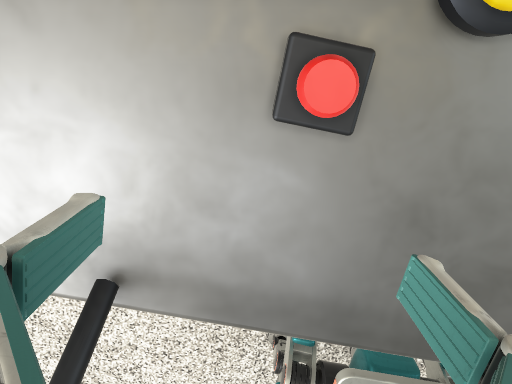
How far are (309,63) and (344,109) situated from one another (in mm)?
45

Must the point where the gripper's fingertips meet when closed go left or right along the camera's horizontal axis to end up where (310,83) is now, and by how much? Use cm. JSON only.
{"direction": "right", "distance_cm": 4.1}

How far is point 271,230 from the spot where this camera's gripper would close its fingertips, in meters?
0.20

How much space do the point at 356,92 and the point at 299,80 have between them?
45 mm

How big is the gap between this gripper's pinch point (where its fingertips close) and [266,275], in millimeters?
223

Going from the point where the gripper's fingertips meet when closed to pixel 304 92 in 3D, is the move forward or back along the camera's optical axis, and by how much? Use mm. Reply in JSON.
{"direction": "forward", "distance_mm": 105}

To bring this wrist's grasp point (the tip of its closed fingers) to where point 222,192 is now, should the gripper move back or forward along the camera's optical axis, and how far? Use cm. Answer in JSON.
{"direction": "forward", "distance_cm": 18.5}

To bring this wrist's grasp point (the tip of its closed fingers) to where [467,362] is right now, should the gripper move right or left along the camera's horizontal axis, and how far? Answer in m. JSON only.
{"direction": "right", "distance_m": 0.072}

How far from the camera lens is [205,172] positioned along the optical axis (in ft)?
1.15

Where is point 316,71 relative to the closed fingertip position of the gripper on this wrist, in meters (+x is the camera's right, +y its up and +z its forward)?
(0.045, 0.118, 0.100)

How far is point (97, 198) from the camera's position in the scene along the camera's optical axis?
156 mm

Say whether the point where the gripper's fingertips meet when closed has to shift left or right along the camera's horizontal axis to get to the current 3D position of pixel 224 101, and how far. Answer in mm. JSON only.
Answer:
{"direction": "left", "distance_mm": 30}

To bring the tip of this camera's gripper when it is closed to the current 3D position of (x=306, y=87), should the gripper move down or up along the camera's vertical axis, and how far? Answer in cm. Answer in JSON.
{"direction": "up", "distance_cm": 10.7}

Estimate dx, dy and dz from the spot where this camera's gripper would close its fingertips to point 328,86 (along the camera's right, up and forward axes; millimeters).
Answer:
(55, 107, 103)

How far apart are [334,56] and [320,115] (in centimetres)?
4.5

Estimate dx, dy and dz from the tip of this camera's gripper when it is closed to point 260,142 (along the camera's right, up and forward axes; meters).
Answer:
(0.003, 0.074, 0.169)

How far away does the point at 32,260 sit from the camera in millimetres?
111

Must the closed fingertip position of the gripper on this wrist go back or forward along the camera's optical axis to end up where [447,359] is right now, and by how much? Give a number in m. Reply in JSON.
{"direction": "back", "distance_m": 0.038}

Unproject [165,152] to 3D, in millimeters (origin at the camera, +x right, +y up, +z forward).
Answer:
(-87, 38, 343)

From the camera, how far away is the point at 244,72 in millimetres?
320
